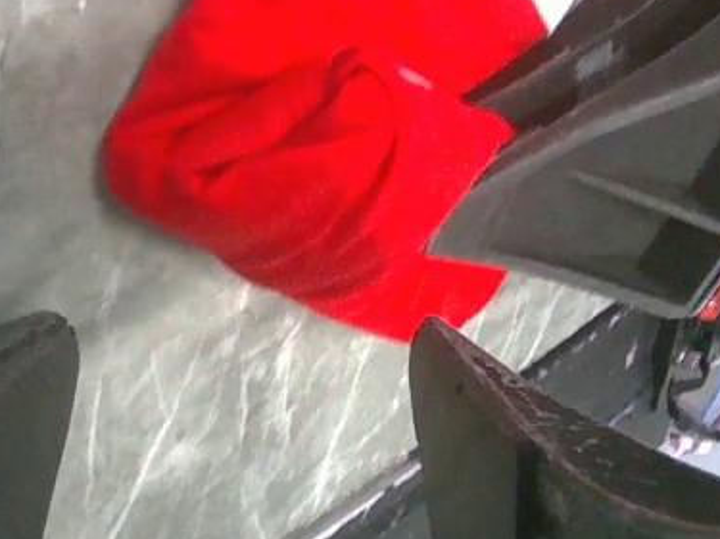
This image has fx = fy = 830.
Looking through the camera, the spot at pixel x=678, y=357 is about 43.2 cm away.
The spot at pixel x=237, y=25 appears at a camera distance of 14.0 cm.
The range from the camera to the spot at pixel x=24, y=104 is 12.6 cm.
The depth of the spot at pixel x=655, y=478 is 8.1 cm.
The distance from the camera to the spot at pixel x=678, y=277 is 21.2 cm.
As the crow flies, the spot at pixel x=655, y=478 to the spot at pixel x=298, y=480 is 15.8 cm.
